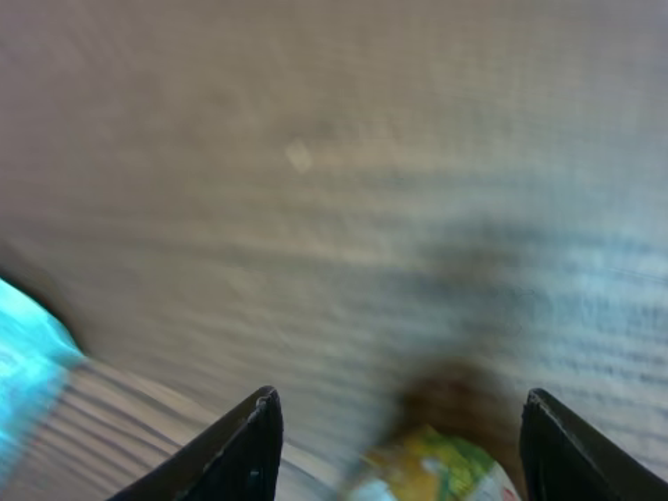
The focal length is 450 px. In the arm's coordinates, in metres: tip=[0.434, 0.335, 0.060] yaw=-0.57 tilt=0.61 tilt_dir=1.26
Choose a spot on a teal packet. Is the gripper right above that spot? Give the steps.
Teal packet: pixel (18, 352)
Spot straight below the gripper: (433, 375)
Error right in the picture ≈ -0.154 m
Error up in the picture ≈ 0.006 m
Picture right, in the arm's axes = (cos(yaw), sin(yaw)) = (cos(-0.57), sin(-0.57)) = (0.842, -0.540)
Picture up, in the arm's axes = (-sin(yaw), cos(yaw)) = (0.540, 0.842)
Move = error right * picture right + error up * picture up = -0.154 * (0.842, -0.540) + 0.006 * (0.540, 0.842) = (-0.126, 0.088) m
New position = tip + move = (0.434, 0.335) + (-0.126, 0.088) = (0.308, 0.423) m
Distance to move = sqrt((-0.126)^2 + 0.088^2) = 0.154 m
Lined up (within 0.02 m)? 0.154 >= 0.02, so no
